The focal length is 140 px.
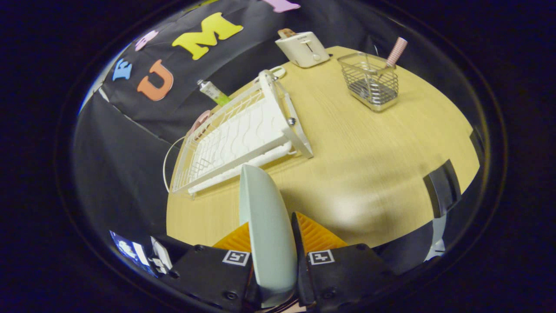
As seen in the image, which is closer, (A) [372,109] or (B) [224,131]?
(A) [372,109]

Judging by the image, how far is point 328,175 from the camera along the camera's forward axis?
0.185 metres

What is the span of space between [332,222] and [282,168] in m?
0.125

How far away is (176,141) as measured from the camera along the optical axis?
915 mm

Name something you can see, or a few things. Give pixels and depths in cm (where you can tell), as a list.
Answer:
- plate (266, 226)
- wire basket (371, 83)
- table (369, 174): 15.4 cm
- spoon (393, 54)
- dish rack (234, 139): 35.0 cm

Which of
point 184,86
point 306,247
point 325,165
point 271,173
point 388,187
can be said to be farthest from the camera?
point 184,86

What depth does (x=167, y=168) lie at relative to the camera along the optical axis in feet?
2.651

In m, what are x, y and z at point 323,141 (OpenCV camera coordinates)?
(0.068, -0.034, 0.219)

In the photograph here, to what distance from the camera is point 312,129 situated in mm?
245

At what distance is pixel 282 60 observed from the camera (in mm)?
568

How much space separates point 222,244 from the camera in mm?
74

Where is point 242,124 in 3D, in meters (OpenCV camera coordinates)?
(-0.111, -0.115, 0.372)

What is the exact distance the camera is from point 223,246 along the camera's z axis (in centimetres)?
7.1

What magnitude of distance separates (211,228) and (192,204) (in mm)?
141

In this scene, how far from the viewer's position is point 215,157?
0.366 meters

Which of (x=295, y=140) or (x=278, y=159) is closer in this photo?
(x=295, y=140)

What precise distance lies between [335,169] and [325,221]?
0.264ft

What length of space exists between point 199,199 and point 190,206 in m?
0.067
